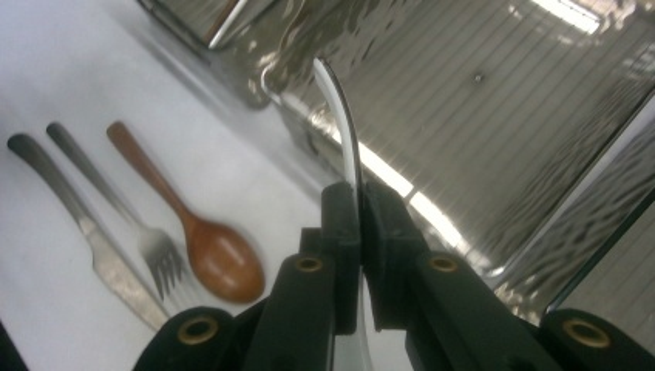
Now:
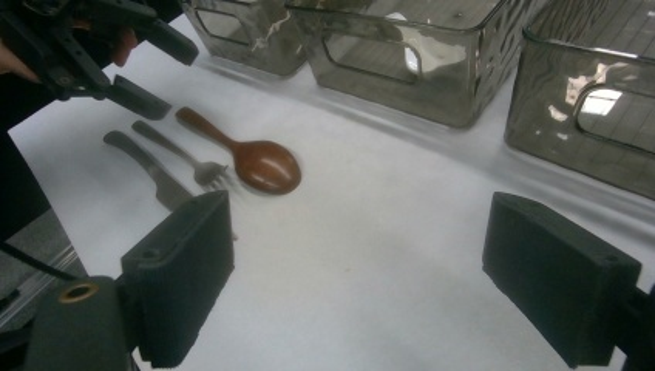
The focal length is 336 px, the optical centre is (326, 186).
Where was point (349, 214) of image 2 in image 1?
hidden
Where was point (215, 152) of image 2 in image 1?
[162, 212]
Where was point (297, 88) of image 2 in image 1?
[266, 134]
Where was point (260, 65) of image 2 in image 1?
[220, 78]
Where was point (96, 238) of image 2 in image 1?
[25, 308]
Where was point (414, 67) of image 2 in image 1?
hidden
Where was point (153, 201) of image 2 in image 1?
[88, 274]
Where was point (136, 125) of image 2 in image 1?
[54, 132]
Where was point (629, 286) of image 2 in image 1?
on the gripper
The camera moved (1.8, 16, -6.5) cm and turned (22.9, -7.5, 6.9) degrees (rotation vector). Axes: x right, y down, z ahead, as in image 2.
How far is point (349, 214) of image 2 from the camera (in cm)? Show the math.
Same point in image 1: hidden, so can't triangulate
Depth ~ 22.0 cm
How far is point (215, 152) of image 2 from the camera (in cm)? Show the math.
Same point in image 1: (162, 212)
Lens distortion: small
Corrected for the turn = (162, 212) rotated by (-22.9, 7.5, -6.9) degrees = (210, 373)
Shift in y = 373 - 152 = 221 px
Pixels from centre = 373 - 186 = 187 px
Depth = (focal length * move down - pixels from centre * move ahead) / shift = (336 * 16 - 187 * (-6.5)) / 221 = (5376 - (-1215.5)) / 221 = 6591.5 / 221 = 29.8 cm
